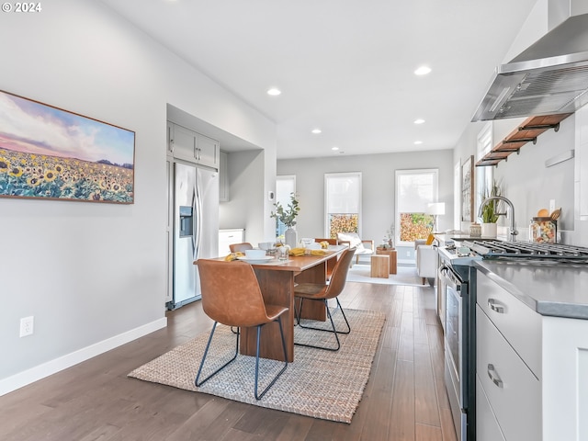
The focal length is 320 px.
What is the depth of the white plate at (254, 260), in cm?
230.6
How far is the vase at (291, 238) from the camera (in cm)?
305.4
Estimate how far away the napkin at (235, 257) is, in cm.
240.8
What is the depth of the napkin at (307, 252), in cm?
276.3
